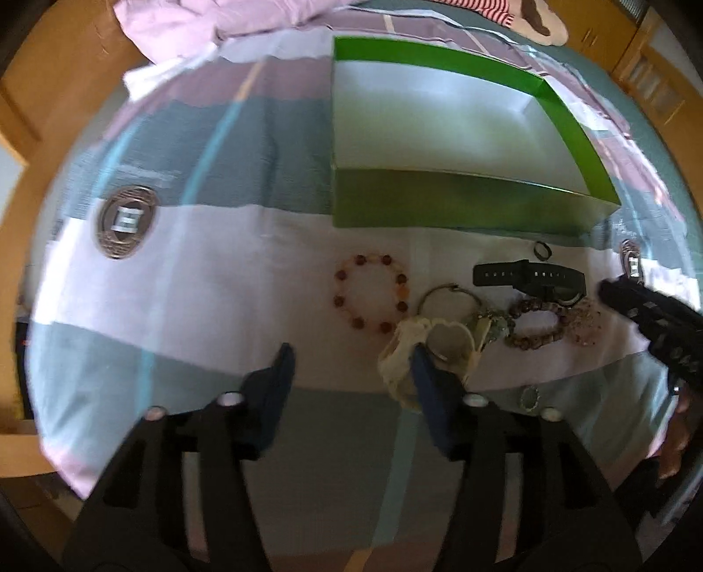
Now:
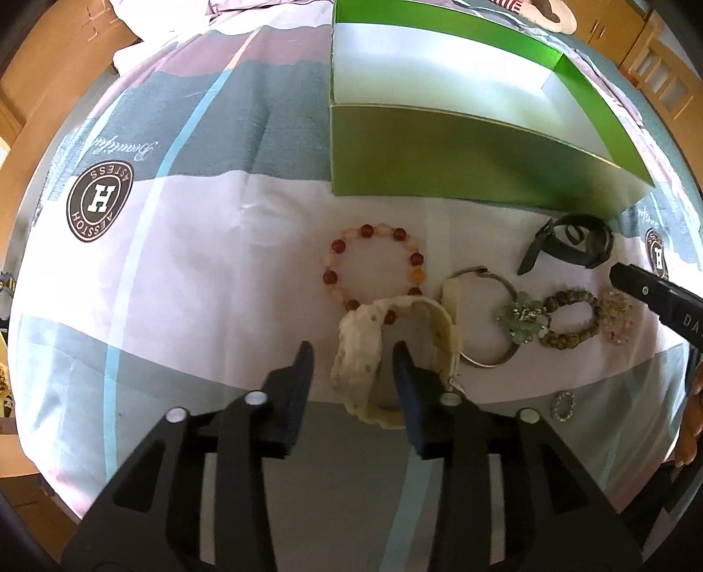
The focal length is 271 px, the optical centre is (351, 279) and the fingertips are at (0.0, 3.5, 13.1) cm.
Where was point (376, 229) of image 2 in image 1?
[368, 258]
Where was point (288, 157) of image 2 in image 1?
[297, 193]
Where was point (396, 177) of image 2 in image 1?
[385, 214]
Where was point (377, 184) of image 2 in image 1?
[371, 218]
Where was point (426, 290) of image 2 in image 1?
[410, 303]
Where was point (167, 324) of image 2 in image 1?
[199, 331]
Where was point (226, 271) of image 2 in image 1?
[250, 289]
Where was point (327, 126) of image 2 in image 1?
[329, 168]
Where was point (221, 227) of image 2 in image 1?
[243, 252]
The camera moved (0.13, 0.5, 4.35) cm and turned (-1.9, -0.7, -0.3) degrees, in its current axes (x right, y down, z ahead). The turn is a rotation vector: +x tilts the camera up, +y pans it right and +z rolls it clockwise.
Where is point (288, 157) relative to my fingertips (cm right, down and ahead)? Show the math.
In image 1: (297, 193)
Lens distortion: too large to triangulate
Depth by eye ≈ 17.0 cm
Right of the camera ≈ -4.3 cm
Down from the camera ≈ -8.4 cm
Offset = (right, down, depth) − fingertips = (-4.3, -8.4, 17.0) − (0.0, 3.5, 13.1) = (-4.3, -11.9, 3.9) cm
Between the fingers? no
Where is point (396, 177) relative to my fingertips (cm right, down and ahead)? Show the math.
In image 1: (385, 214)
Lens distortion: too large to triangulate
Depth by eye ≈ 14.4 cm
Right of the camera ≈ 2.6 cm
Down from the camera ≈ -5.8 cm
Offset = (right, down, depth) − fingertips = (2.6, -5.8, 14.4) − (0.0, 3.5, 13.1) = (2.6, -9.3, 1.3) cm
Between the fingers? no
